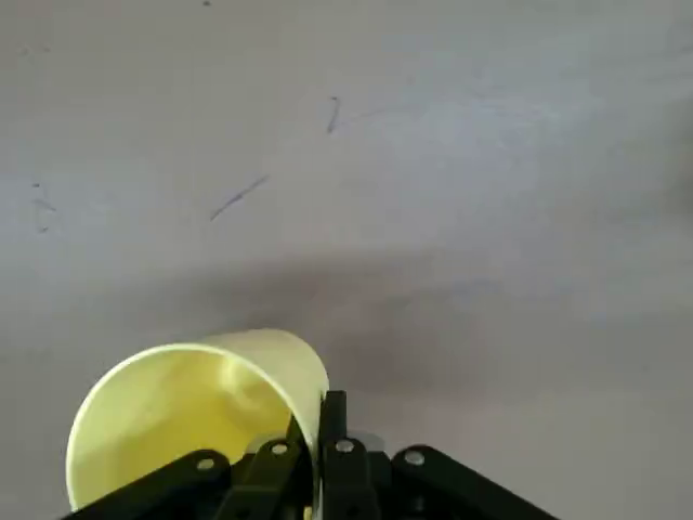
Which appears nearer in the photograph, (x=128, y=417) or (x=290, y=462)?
(x=290, y=462)

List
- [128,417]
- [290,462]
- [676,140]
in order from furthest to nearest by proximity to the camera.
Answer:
[676,140]
[128,417]
[290,462]

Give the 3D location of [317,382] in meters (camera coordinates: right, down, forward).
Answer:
(-0.011, 0.046, 0.159)

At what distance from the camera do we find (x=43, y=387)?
28.0cm

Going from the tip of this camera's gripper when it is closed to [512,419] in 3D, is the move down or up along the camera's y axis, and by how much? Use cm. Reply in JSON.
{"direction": "down", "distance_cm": 4.1}

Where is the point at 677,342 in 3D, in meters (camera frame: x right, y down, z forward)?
(0.188, 0.046, 0.237)

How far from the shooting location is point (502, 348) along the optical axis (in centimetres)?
24.7

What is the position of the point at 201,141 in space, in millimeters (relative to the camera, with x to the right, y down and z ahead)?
(-87, -72, 249)

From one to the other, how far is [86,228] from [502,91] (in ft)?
0.86

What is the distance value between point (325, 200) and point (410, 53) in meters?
0.10

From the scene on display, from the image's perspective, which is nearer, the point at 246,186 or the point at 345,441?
the point at 345,441

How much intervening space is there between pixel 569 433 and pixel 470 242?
131mm

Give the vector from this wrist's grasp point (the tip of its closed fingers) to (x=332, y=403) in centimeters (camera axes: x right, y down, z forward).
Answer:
(0.4, -0.7, -1.6)

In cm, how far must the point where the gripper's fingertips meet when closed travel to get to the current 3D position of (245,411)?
6.3

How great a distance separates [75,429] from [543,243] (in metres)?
0.23

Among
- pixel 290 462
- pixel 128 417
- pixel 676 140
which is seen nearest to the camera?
pixel 290 462

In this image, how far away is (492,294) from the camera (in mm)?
244

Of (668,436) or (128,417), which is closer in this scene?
(128,417)

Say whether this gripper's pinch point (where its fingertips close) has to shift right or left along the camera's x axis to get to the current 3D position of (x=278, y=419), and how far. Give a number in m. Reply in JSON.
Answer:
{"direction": "left", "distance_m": 0.025}

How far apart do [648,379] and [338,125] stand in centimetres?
23.2

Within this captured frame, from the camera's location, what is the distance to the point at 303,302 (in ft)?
0.84

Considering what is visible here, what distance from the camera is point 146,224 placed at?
0.850 feet

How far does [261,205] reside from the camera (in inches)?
9.87

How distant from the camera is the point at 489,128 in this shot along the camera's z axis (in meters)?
0.23

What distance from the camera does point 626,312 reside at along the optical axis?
23.8 centimetres

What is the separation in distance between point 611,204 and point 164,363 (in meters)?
0.24

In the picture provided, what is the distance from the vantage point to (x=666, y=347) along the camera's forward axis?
0.781 ft
